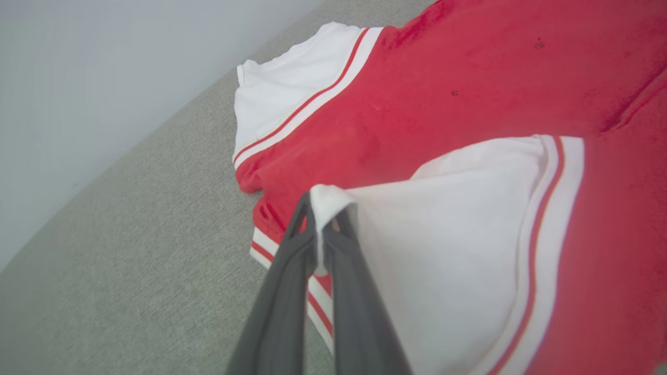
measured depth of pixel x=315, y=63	9 inches
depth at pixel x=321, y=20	11 inches
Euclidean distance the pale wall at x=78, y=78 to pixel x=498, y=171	20 inches
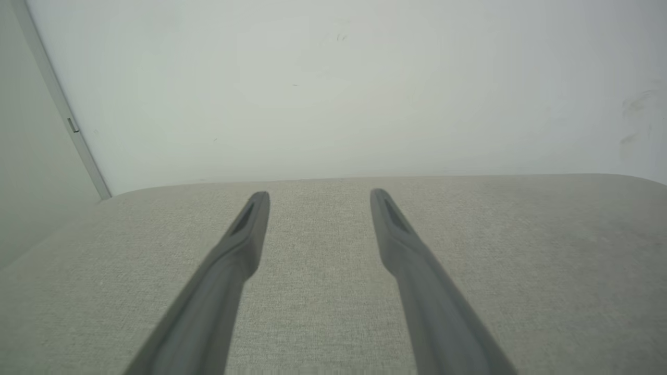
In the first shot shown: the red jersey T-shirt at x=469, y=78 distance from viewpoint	7 inches
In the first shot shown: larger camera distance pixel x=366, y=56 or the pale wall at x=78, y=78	The pale wall at x=78, y=78
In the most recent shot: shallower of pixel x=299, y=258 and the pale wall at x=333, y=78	Pixel x=299, y=258
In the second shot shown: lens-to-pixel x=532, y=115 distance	24 inches
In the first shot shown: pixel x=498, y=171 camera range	5 inches
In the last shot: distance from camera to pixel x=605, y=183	18 inches
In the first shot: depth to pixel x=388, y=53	8 inches
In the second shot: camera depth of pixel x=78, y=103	24 inches
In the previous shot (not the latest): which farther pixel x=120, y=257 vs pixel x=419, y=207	Pixel x=120, y=257
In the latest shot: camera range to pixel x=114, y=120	24 inches
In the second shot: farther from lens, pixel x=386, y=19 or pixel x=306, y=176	Pixel x=306, y=176
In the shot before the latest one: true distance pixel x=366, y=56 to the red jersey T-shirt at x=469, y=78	3 inches
